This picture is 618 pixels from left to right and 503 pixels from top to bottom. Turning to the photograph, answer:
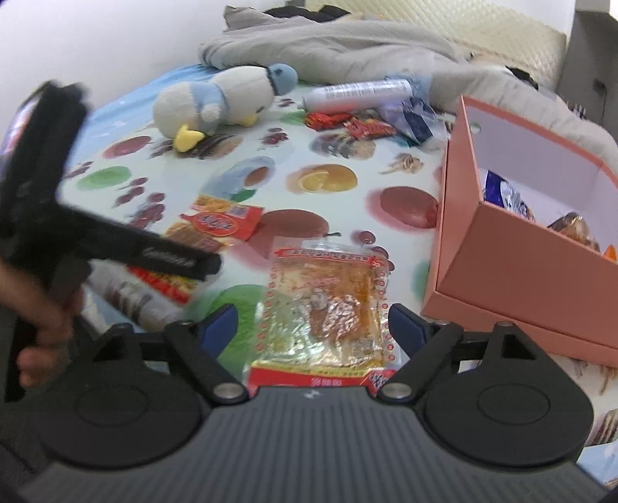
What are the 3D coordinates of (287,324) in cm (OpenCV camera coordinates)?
(-1.9, 6.4, 20.8)

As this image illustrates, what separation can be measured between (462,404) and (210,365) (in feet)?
0.199

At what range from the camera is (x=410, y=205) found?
342 mm

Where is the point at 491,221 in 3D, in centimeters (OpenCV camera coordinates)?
(10.8, -1.1, 15.0)

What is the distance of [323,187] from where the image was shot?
358 mm

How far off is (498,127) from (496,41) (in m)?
1.592

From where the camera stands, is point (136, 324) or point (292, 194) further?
point (292, 194)

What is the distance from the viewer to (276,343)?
196 mm

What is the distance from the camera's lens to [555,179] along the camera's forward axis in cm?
36.2

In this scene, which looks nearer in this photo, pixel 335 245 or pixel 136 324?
pixel 136 324

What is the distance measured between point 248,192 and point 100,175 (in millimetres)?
274

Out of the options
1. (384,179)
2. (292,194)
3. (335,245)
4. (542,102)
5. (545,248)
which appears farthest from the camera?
(542,102)

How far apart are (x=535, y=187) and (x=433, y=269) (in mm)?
351

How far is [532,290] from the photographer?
16.0cm

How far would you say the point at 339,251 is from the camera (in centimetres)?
26.6

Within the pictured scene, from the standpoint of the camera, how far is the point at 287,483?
3.3 centimetres

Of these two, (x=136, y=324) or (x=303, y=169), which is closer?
(x=136, y=324)

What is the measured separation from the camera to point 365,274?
24.4cm

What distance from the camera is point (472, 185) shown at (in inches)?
6.95

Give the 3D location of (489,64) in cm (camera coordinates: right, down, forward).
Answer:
(103.9, -102.9, 122.3)

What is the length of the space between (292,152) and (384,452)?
421 mm

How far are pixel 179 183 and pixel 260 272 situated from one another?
0.645 ft

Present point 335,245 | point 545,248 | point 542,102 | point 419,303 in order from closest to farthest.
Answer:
1. point 545,248
2. point 419,303
3. point 335,245
4. point 542,102
